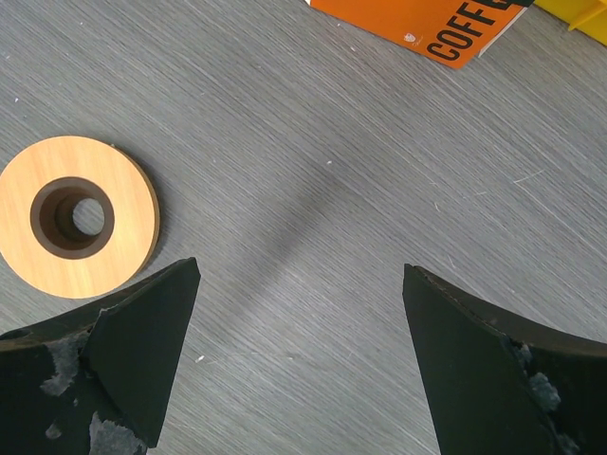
more distant: the point at 258,286 or the point at 33,422 = The point at 258,286.
sensor-to-point at 468,307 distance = 4 inches.
the point at 436,423 depth estimate = 4 inches.
the point at 241,45 z-depth = 11 inches.
depth reading for the point at 500,336 = 3 inches.
point-to-point distance the point at 436,423–the point at 578,151 = 12 inches.
